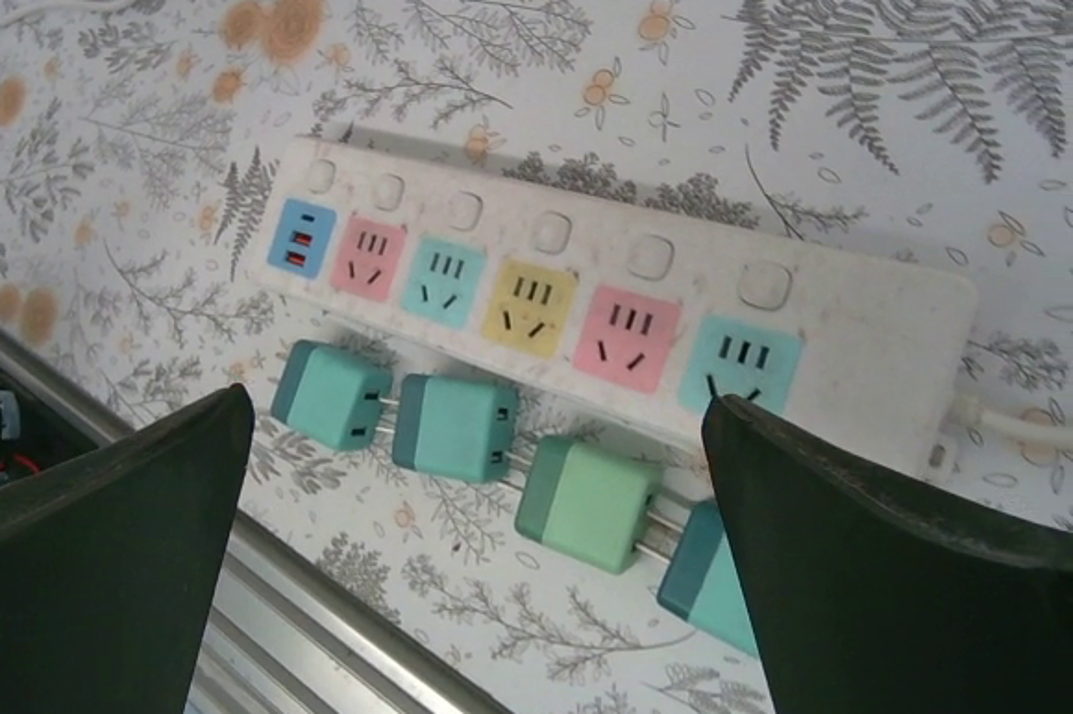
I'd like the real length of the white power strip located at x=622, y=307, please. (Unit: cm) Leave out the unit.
30
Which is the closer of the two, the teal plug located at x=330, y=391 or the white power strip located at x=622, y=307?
white power strip
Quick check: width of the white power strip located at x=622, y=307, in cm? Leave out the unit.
8
